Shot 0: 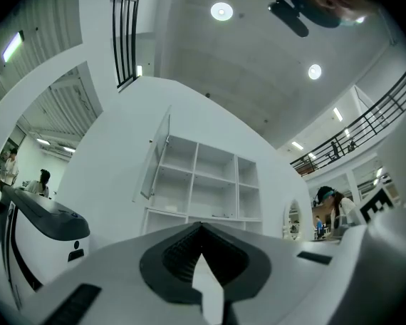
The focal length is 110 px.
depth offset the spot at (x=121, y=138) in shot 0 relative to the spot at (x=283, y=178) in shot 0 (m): -0.56
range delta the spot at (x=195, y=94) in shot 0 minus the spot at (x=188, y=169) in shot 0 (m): 0.93
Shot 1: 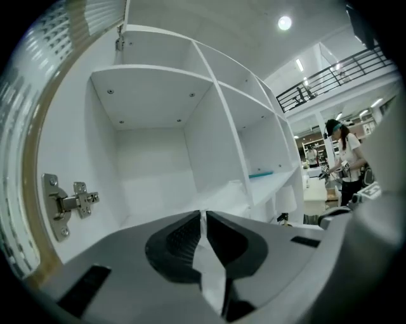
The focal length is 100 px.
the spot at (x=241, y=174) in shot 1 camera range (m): 0.19
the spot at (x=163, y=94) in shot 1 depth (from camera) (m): 0.21
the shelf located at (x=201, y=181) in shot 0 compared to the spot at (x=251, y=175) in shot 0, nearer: shelf located at (x=201, y=181) in shot 0
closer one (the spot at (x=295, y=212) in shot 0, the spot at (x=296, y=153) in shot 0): spot at (x=295, y=212) in shot 0
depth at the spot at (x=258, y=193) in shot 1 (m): 0.24
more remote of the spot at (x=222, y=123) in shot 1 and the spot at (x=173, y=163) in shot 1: spot at (x=173, y=163) in shot 1
